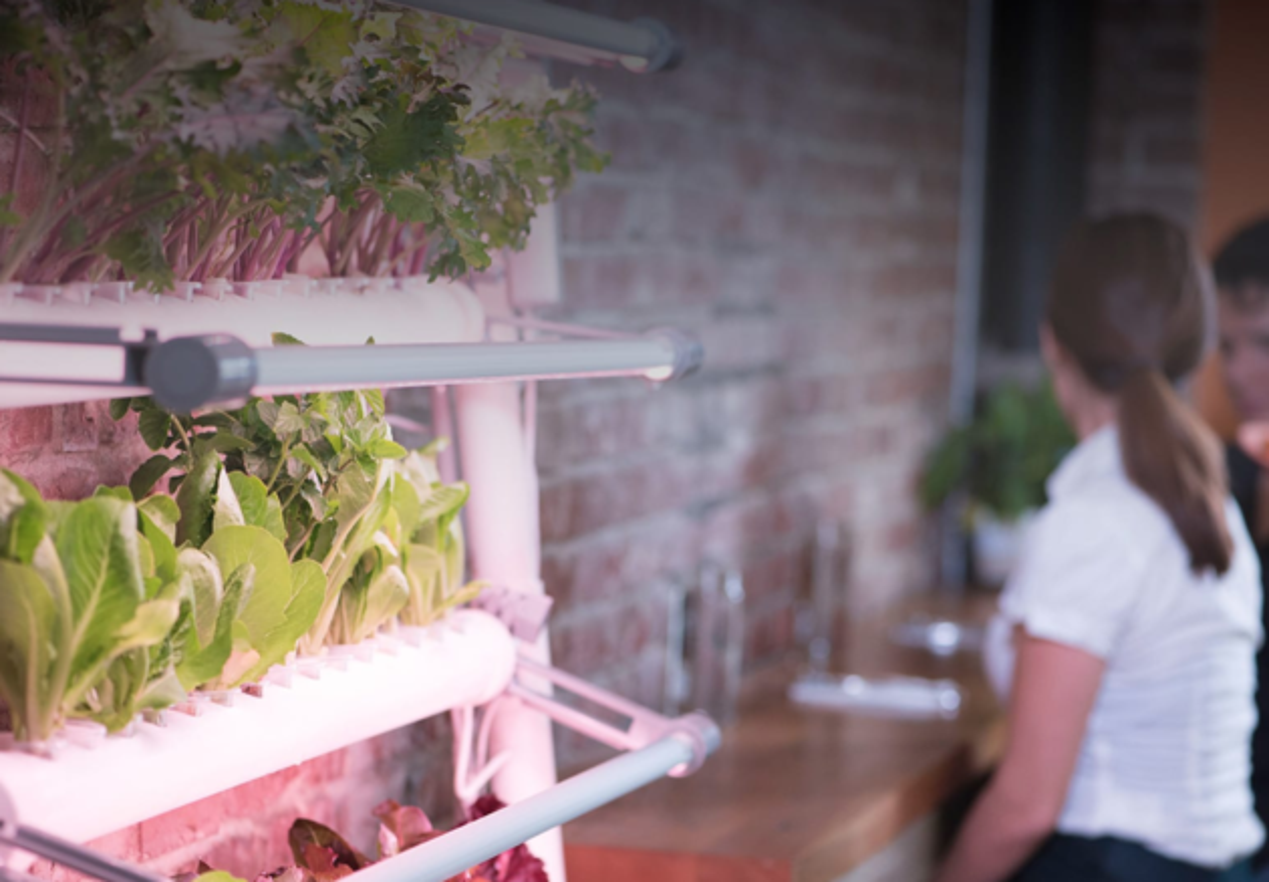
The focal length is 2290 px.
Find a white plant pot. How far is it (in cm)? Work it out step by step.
Position in the image: (998, 546)
Edges: (985, 586), (1026, 512)
Size in the image = sqrt((1026 - 985)^2 + (586 - 512)^2) = 85 px
True size: about 10.9 cm
Distance = focal length * true size / size in the image = 2290 * 10.9 / 85 = 293.7 cm
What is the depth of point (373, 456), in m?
1.495
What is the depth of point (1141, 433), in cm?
211.6
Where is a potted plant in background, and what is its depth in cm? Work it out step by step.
Position in the image: (1000, 472)
Edges: (975, 578), (1026, 389)
Size in the image = sqrt((1026 - 975)^2 + (578 - 389)^2) = 196 px
True size: about 24.8 cm
Distance = focal length * true size / size in the image = 2290 * 24.8 / 196 = 289.8 cm
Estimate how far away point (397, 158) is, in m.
1.435
